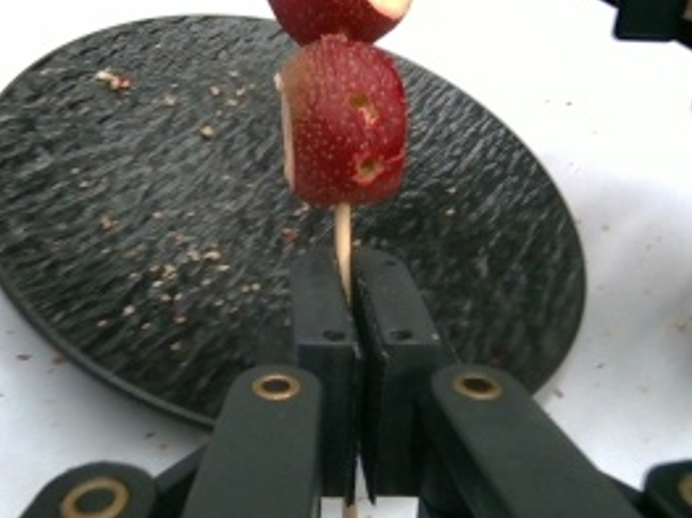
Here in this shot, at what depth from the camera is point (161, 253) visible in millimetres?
170

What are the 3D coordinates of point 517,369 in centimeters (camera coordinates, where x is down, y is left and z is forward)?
(3.2, -4.8, 16.8)

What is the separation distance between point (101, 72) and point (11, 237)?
9.3 centimetres

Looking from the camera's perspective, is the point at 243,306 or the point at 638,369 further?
the point at 638,369

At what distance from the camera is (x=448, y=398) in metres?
0.070

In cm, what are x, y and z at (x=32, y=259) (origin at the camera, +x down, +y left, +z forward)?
(0.0, 8.4, 14.5)

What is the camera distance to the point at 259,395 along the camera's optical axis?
69 millimetres

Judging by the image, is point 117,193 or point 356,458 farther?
point 117,193

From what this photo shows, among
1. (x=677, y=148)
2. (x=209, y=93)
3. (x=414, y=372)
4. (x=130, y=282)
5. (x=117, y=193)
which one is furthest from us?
(x=677, y=148)

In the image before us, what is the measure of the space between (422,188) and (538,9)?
28.1 cm

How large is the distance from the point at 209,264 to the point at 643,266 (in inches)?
7.34

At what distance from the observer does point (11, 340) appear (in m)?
0.149

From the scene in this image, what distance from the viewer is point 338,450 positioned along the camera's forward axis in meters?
0.079

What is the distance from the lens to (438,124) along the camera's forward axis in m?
0.256

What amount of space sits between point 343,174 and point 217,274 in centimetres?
9.2

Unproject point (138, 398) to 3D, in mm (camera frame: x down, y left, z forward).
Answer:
(32, 48, 126)

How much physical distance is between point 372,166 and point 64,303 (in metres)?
0.093

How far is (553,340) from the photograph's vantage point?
7.07 inches

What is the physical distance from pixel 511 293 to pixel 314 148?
4.91 inches

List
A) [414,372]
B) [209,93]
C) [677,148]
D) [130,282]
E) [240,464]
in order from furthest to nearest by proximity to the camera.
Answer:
[677,148] → [209,93] → [130,282] → [414,372] → [240,464]

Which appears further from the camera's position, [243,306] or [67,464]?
[243,306]

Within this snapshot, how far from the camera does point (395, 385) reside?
0.077 m

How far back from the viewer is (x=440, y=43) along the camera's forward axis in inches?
13.94
